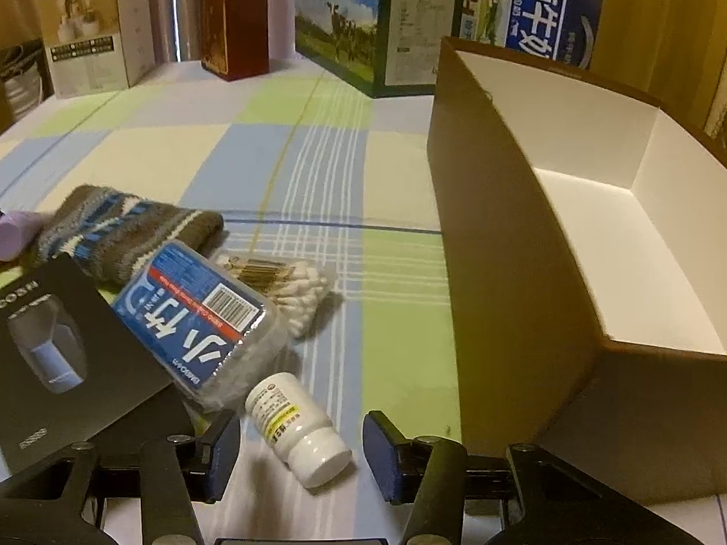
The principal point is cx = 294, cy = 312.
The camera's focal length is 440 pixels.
Output the position of the purple tube relative to the camera: x, y, z in cm, axes x forward, y left, z up. -> [23.5, 18.6, 5.5]
in camera coordinates (x forward, y left, z up), what is the position of the pill bottle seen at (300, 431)? use cm. -> [17.0, 0.0, -4.6]
